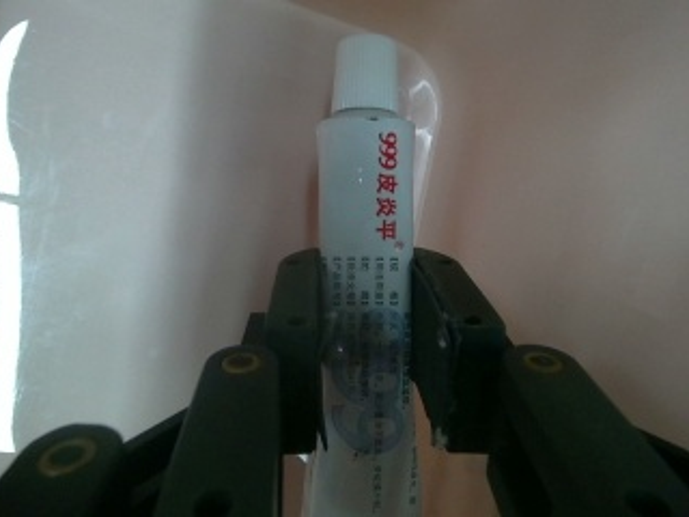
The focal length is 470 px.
> I'd like the distance from the camera to the point at <276, 98>. A rough figure will do.
Approx. 5 inches
> Guess how far the white tube @ <364, 203> is from the lens. A rough figure will do.
Approx. 4 inches
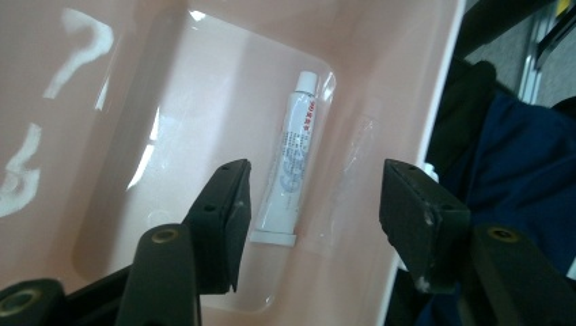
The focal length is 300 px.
> I'd like the distance from the camera to the small white plastic tube @ <292, 162>. A rough figure will do.
Approx. 9 inches
> Guess how far the point at <444, 193> is from the lens. A rough figure will do.
Approx. 3 inches
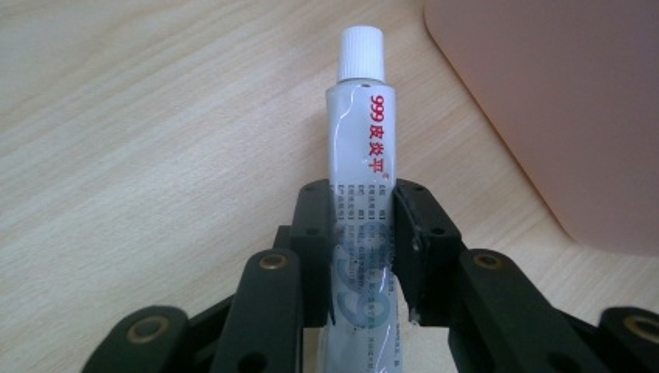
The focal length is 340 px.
> I'd like the distance from the camera to the white tube @ <361, 156>. A rough figure will do.
Approx. 4 inches
> Guess how far the point at <521, 104> is from the lens. A rough figure will do.
Approx. 5 inches
